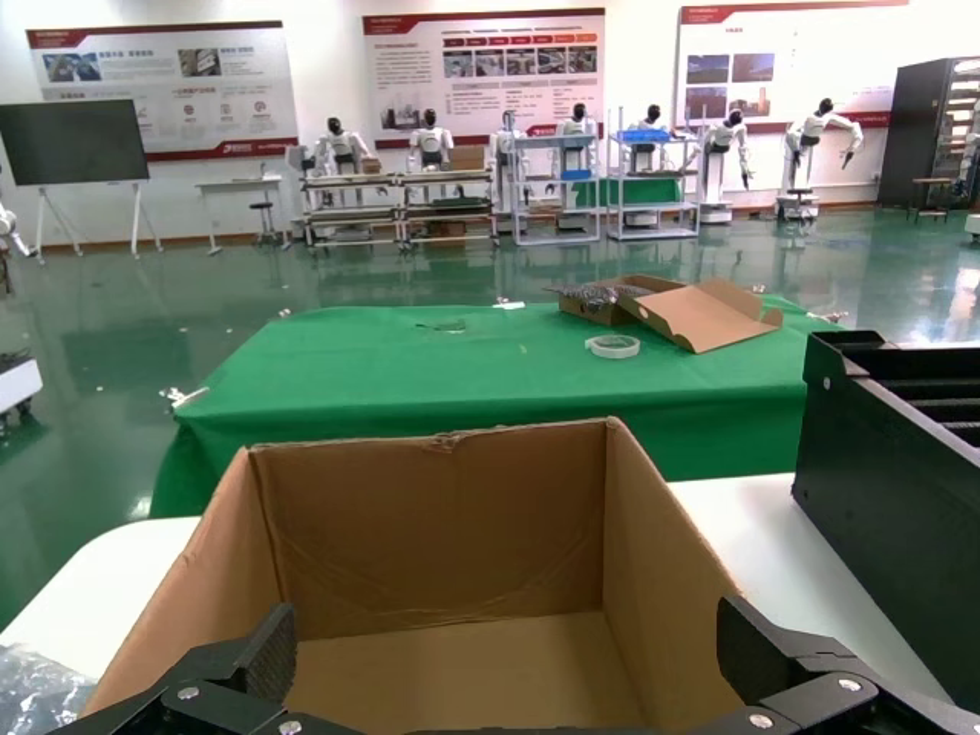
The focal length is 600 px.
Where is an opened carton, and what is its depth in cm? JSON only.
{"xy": [697, 314], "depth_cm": 115.2}
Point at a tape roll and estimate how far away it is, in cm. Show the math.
Pixel: (613, 346)
Endpoints: (585, 346), (639, 346)
Apparent size = 639 − 585 = 54 px
Physical size ≈ 9.4 cm
Depth = focal length × physical size / apparent size = 600 × 9.4 / 54 = 104.4 cm
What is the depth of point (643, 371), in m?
0.972
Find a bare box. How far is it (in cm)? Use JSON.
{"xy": [446, 522], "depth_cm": 40.8}
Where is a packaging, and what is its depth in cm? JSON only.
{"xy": [28, 691], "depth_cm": 40.4}
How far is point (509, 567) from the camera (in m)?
0.426
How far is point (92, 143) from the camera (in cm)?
611.6
